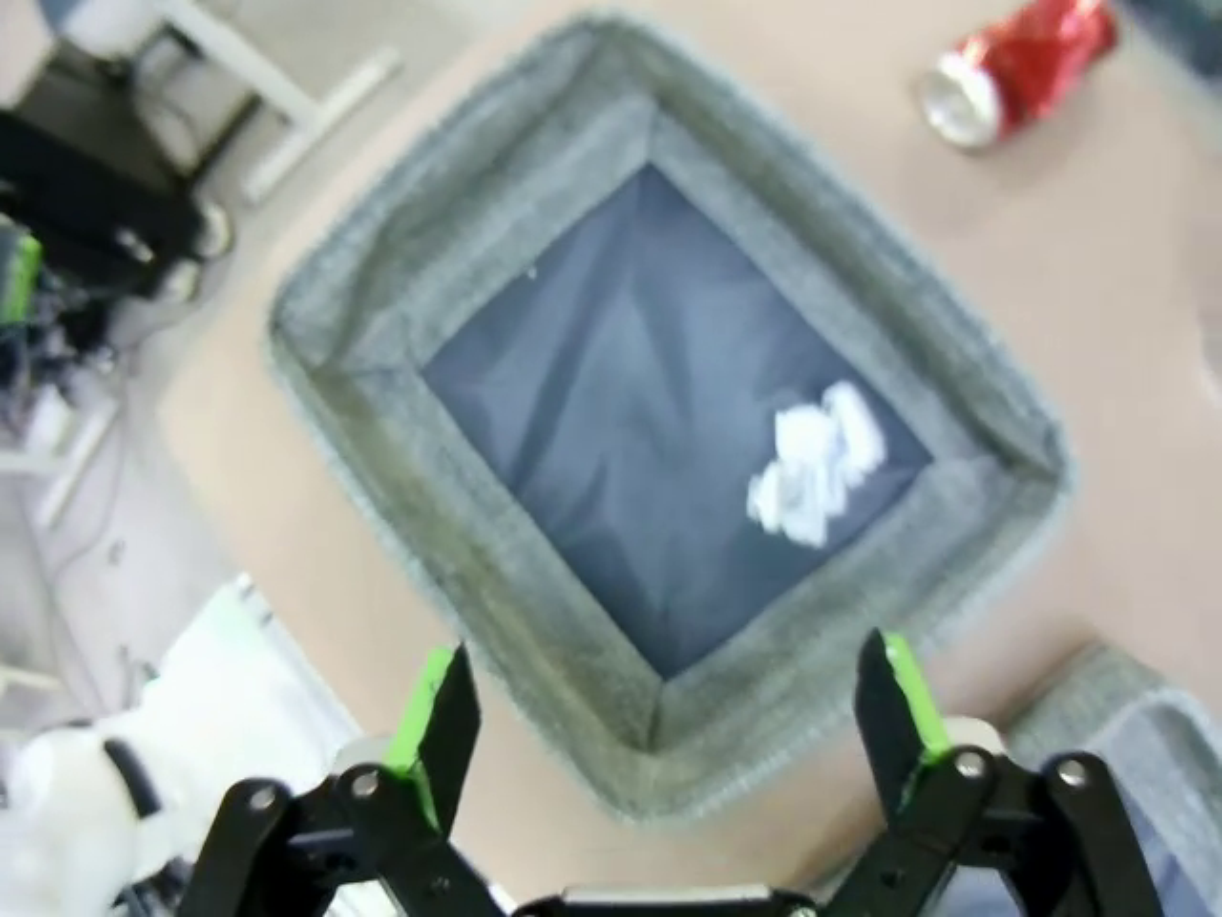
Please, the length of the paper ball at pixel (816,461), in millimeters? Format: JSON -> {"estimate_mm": 75}
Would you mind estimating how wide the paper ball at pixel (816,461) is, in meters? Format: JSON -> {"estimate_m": 0.043}
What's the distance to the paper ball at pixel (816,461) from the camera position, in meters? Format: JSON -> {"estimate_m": 0.304}
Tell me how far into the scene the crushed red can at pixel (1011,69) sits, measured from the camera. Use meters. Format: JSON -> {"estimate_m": 0.258}
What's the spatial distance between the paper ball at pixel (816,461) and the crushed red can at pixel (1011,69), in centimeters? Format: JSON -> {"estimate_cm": 22.0}
